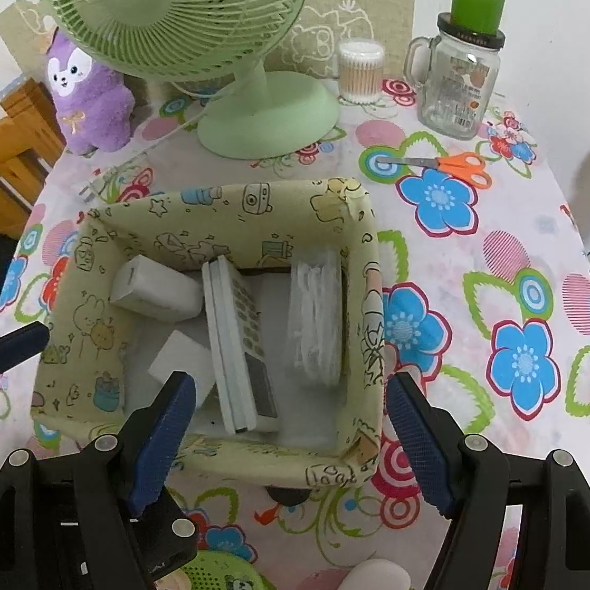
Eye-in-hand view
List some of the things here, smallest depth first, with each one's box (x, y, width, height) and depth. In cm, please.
clear plastic bag: [287, 249, 55, 138], 19.6 cm
white box: [110, 255, 94, 68], 19.8 cm
white box: [148, 330, 68, 78], 21.1 cm
glass mason jar mug: [404, 13, 101, 126], 25.4 cm
white round object: [338, 39, 48, 25], 29.2 cm
orange scissors: [399, 151, 93, 38], 29.4 cm
cotton swab container: [337, 39, 49, 65], 29.5 cm
purple plush toy: [47, 30, 88, 125], 31.1 cm

